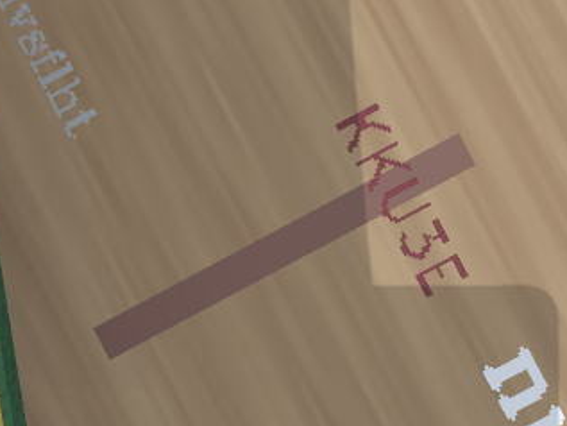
At what distance from the camera does the point at (90, 185) appear? [mm] Just the number.
=> 136
At what distance from the camera does the point at (88, 281) appear? [mm] Just the number.
=> 136
At what distance from the camera does the point at (442, 4) appear? [mm] Just the number.
=> 130
At what distance from the camera does the point at (331, 61) appear? [mm] Just the number.
=> 132
